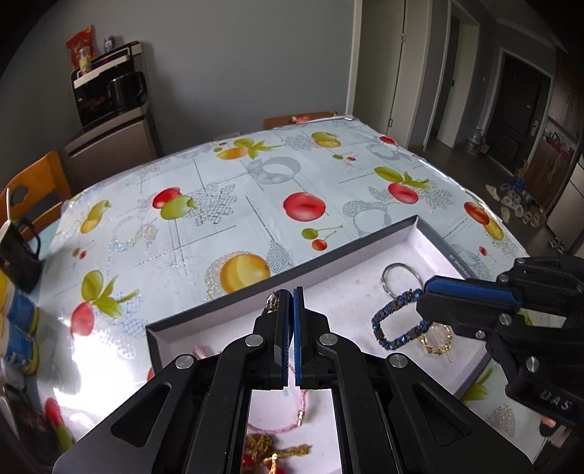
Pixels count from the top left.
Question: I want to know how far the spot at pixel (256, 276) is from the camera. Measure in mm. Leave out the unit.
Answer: 222

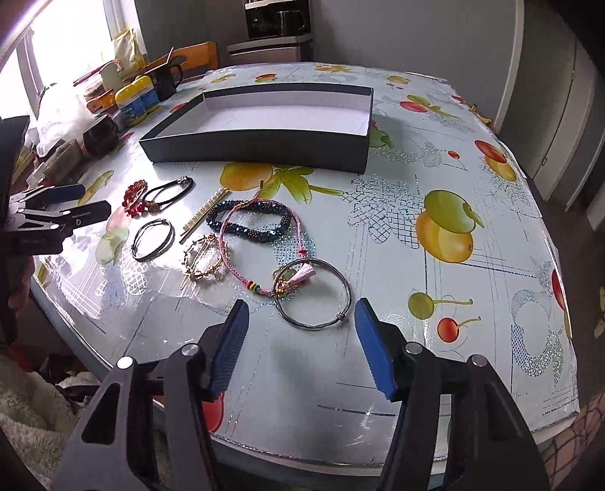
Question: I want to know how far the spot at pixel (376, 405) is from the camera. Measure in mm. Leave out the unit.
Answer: 101

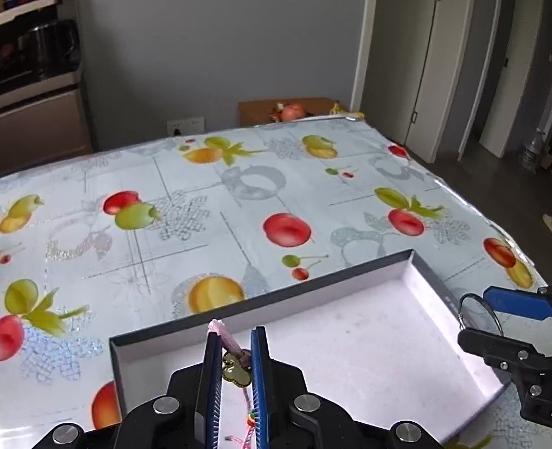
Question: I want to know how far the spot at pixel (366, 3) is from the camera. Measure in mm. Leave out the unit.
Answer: 1309

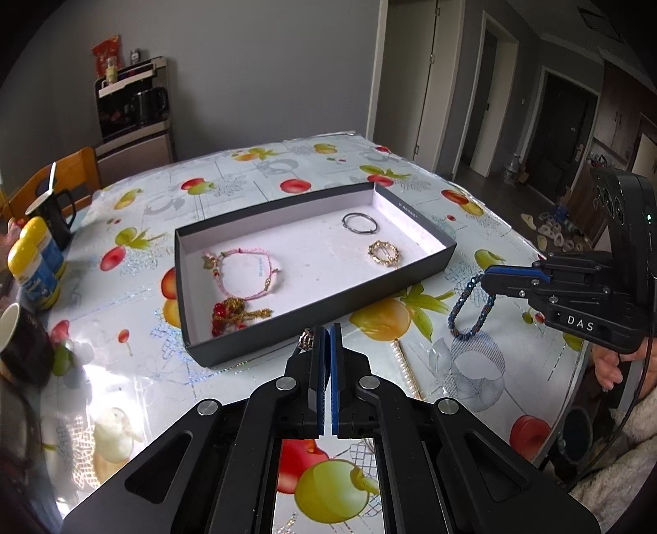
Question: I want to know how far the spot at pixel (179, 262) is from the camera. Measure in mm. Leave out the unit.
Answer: 240

